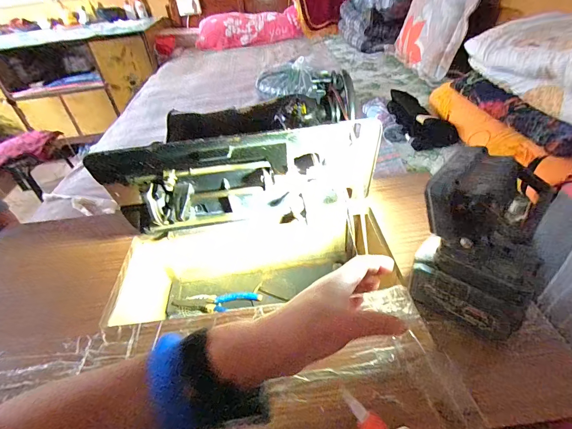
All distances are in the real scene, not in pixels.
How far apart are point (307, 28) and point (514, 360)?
2.222 m

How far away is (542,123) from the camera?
0.680 metres

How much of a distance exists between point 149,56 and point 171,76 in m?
0.446

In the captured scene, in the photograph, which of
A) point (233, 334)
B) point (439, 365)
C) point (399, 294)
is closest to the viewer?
point (233, 334)

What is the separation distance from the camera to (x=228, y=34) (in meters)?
2.028

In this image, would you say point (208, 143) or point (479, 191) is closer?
point (479, 191)

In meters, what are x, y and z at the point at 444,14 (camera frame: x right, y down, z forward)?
(0.622, -0.784, 1.231)

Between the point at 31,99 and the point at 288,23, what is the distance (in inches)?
66.80

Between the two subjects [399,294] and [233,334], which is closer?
[233,334]

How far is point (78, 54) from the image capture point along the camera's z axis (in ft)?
6.827

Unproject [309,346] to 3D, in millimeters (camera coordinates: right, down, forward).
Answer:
(20, 111, 263)

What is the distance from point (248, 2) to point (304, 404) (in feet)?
8.420

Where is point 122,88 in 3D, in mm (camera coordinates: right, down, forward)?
(-1071, -827, 2059)

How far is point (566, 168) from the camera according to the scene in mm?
654

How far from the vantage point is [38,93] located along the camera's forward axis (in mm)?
2016

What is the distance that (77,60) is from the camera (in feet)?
6.910

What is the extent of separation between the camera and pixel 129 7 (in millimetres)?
2183

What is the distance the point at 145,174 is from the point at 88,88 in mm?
2319

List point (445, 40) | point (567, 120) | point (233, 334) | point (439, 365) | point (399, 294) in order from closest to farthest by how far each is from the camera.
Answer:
point (233, 334) → point (439, 365) → point (399, 294) → point (567, 120) → point (445, 40)

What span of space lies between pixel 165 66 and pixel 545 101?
1832 millimetres

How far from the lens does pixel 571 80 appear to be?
59.5cm

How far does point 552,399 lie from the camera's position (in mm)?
309

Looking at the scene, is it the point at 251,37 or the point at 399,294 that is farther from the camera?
the point at 251,37
